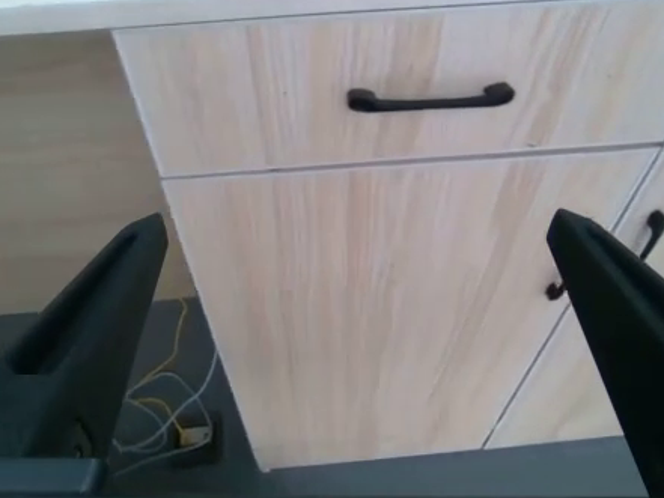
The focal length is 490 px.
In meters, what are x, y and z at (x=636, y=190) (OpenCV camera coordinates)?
(0.331, -0.064, 0.545)

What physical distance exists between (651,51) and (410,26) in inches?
8.19

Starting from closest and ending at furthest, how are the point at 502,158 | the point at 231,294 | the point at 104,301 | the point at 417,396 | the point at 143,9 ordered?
the point at 104,301 → the point at 143,9 → the point at 502,158 → the point at 231,294 → the point at 417,396

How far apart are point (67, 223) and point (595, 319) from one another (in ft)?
3.844

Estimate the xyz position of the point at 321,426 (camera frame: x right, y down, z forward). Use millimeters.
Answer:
(-20, 318, 888)

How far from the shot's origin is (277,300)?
24.34 inches

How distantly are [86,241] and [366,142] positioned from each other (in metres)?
0.920

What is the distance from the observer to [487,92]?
40.4cm

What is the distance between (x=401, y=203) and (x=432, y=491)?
729mm

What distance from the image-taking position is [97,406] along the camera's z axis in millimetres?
85

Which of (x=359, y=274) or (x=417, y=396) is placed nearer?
(x=359, y=274)

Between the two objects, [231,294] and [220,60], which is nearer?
[220,60]

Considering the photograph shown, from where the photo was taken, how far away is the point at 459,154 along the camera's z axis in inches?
18.27

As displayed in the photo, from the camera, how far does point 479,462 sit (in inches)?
40.62

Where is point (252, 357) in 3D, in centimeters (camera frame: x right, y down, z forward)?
(-11.3, 15.3, 69.8)

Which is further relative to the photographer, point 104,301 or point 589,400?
point 589,400

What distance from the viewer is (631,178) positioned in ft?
1.730

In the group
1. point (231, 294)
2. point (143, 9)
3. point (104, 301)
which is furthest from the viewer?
point (231, 294)

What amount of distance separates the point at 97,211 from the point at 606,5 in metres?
1.001

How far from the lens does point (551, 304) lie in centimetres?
69.3

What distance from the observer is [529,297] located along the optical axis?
2.228 ft

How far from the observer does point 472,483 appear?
1.007m

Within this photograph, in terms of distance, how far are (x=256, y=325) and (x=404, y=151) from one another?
31.6 cm
